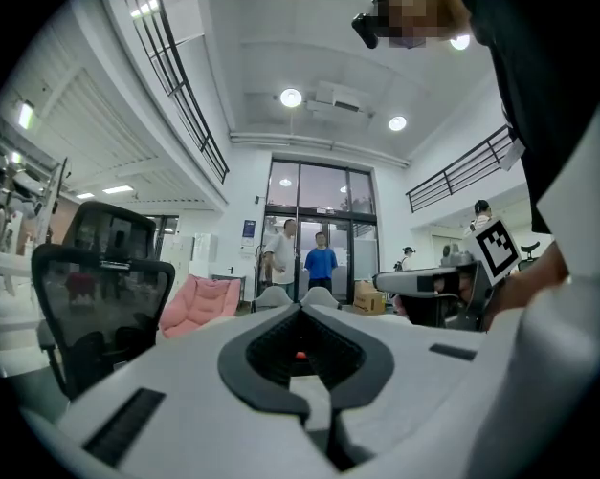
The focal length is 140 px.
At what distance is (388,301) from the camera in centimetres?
347.7

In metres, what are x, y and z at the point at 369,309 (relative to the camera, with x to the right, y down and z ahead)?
(1.690, 1.703, 3.141)

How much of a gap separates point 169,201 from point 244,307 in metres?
3.517

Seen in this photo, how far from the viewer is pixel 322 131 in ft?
13.478

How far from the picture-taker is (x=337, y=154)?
4.342 meters

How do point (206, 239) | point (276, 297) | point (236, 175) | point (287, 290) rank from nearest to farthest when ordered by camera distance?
1. point (276, 297)
2. point (287, 290)
3. point (206, 239)
4. point (236, 175)

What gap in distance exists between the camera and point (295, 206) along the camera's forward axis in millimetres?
4052

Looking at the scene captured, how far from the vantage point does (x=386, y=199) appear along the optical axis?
4386 mm

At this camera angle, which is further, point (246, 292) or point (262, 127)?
point (262, 127)

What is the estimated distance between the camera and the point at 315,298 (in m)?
1.850

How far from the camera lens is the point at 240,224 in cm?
344.9

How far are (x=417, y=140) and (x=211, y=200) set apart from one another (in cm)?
655.1

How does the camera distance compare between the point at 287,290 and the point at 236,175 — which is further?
the point at 236,175

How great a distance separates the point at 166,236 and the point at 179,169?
1928mm

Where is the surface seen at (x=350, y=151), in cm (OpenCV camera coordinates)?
(167.6, -292.2, 423.5)

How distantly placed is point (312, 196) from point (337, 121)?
239.4 centimetres

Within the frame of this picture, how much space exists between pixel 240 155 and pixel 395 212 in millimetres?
5264

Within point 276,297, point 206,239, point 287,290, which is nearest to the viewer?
point 276,297

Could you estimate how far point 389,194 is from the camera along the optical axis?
14.589ft

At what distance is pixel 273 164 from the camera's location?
4.230 meters

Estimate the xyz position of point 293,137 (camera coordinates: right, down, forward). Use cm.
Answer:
(-19.7, -295.6, 367.7)

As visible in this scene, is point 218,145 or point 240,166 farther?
point 240,166

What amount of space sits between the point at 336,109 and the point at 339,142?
41.23 inches
